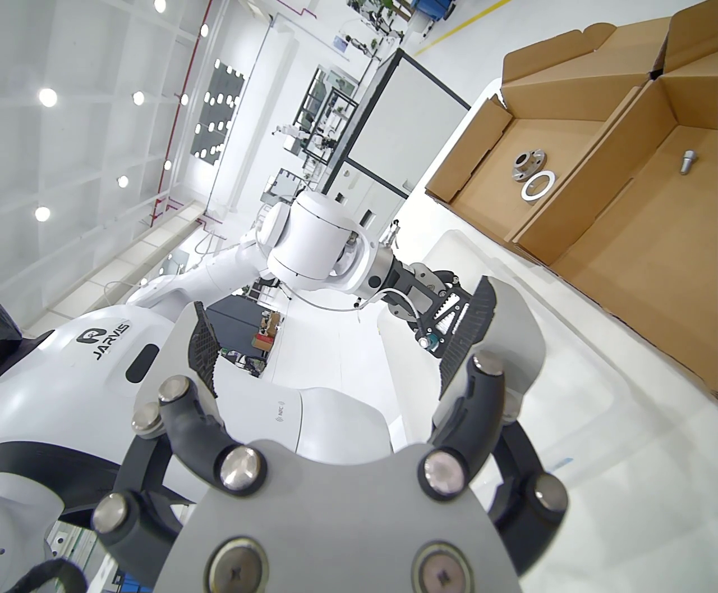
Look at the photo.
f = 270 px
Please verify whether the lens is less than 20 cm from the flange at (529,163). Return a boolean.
False
